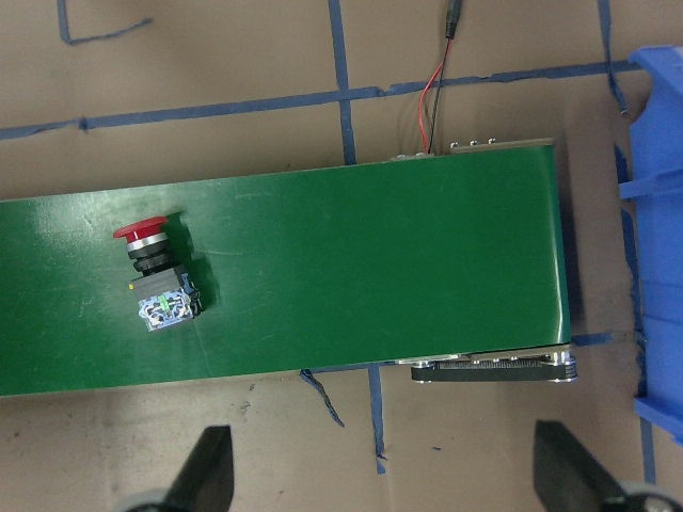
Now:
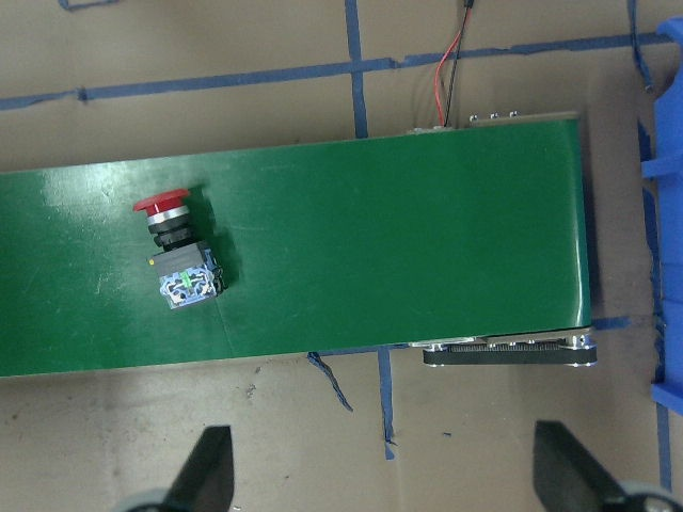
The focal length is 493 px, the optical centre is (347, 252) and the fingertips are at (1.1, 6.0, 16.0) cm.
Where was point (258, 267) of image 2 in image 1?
[234, 290]
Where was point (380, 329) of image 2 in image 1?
[352, 348]
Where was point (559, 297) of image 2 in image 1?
[540, 314]
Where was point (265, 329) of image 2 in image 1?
[240, 349]
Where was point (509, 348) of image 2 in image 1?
[493, 364]
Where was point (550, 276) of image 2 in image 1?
[530, 295]
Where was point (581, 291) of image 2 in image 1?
[560, 309]
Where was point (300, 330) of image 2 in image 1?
[274, 350]
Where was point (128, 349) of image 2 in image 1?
[109, 369]
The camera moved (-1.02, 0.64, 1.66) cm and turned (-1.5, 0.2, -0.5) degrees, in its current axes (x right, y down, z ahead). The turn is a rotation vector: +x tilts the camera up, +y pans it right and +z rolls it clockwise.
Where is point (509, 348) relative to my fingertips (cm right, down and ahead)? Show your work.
In image 1: (493, 364)
Lens distortion: small
Corrected for the turn = (493, 364) rotated by (1.5, -0.2, 0.5) degrees = (489, 352)
Disparity in x = 489 - 509 = -20 px
Pixels from centre = 489 - 347 = 142 px
Depth = (focal length * move right - pixels from centre * move ahead) / disparity = (493 * (-1.02) - 142 * 1.66) / (-20) = (-502.86 - 235.72) / (-20) = -738.58 / (-20) = 36.9 cm
Right of the camera = (x - centre x) * depth / focal length = (509 - 347) * 36.9 / 493 = 12.1 cm
Down from the camera = (y - centre y) * depth / focal length = (348 - 252) * 36.9 / 493 = 7.2 cm
From the fingertips = (right, down, depth) - fingertips = (12.1, 7.2, 36.9) - (1.1, 6.0, 16.0) = (11.0, 1.2, 20.9) cm
Between the fingers? no
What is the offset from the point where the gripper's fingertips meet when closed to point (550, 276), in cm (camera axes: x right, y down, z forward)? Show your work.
In image 1: (530, 295)
Lens distortion: small
Corrected for the turn = (530, 295) rotated by (1.5, -0.2, 0.5) degrees = (527, 284)
Disparity in x = 527 - 550 = -23 px
Pixels from centre = 527 - 347 = 180 px
Depth = (focal length * move right - pixels from centre * move ahead) / disparity = (493 * (-1.02) - 180 * 1.66) / (-23) = (-502.86 - 298.8) / (-23) = -801.66 / (-23) = 34.9 cm
Right of the camera = (x - centre x) * depth / focal length = (550 - 347) * 34.9 / 493 = 14.4 cm
Down from the camera = (y - centre y) * depth / focal length = (276 - 252) * 34.9 / 493 = 1.7 cm
From the fingertips = (right, down, depth) - fingertips = (14.4, 1.7, 34.9) - (1.1, 6.0, 16.0) = (13.3, -4.3, 18.9) cm
Between the fingers? no
